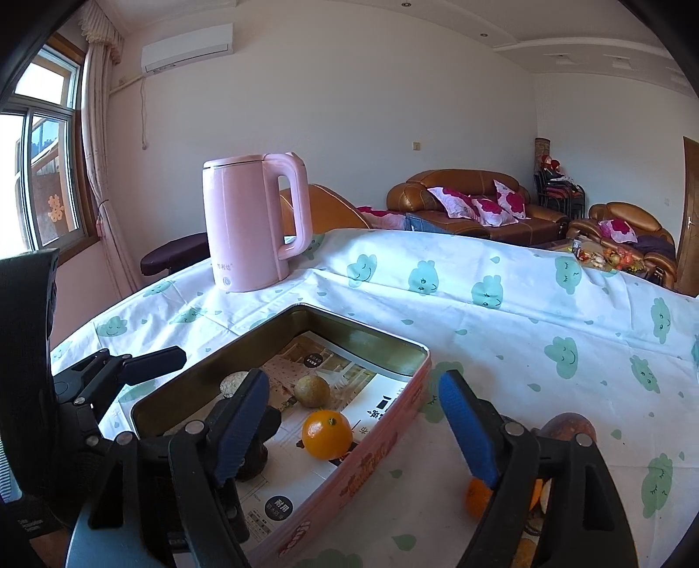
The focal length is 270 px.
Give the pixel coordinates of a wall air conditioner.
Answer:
(187,42)

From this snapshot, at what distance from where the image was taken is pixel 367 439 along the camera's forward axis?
0.132m

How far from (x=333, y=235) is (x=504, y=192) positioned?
2.835 m

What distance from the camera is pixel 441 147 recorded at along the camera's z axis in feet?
8.033

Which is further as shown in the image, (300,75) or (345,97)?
(345,97)

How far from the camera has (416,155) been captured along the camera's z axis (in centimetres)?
239.0

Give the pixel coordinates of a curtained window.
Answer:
(43,144)

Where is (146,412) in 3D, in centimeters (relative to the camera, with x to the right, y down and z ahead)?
(-16.5, 8.9, 15.4)

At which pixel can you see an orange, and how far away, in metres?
(327, 434), 0.147 metres

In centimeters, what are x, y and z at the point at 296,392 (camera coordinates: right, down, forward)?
(-4.5, 7.2, 20.2)

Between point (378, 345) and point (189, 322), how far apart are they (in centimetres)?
28.0

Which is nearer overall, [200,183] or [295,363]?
[295,363]

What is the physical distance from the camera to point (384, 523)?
11.8 centimetres

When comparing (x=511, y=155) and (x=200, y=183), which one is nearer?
(x=200, y=183)

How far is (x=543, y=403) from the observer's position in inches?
6.88

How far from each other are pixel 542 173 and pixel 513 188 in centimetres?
82.1

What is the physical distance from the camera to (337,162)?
2142mm

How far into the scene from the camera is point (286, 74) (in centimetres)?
161.7

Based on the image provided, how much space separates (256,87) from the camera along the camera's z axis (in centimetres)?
158.2

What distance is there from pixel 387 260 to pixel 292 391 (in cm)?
24.5
